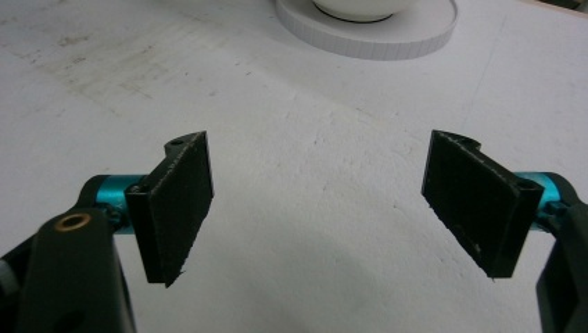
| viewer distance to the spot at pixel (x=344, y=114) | 19.6 cm |
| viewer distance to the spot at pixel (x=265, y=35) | 25.2 cm |
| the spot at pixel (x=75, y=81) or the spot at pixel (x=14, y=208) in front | The spot at pixel (x=14, y=208) |
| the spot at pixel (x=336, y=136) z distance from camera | 18.4 cm |
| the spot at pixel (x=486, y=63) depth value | 24.4 cm |
